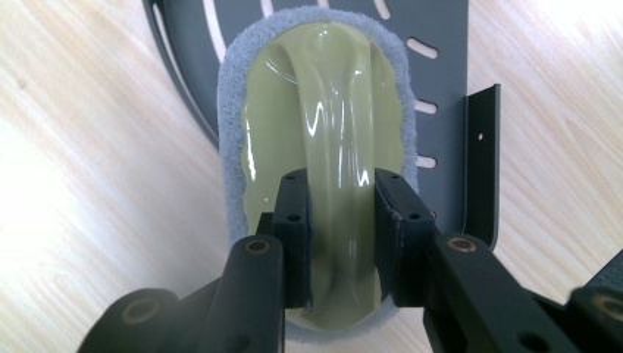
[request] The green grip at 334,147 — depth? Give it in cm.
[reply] Approx. 8.8 cm
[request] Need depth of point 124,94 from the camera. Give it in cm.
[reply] Approx. 22.4 cm
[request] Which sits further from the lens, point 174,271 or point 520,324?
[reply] Point 174,271
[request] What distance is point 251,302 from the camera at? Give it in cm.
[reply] Approx. 5.5 cm
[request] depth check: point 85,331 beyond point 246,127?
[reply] Yes
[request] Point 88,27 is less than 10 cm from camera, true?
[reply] No
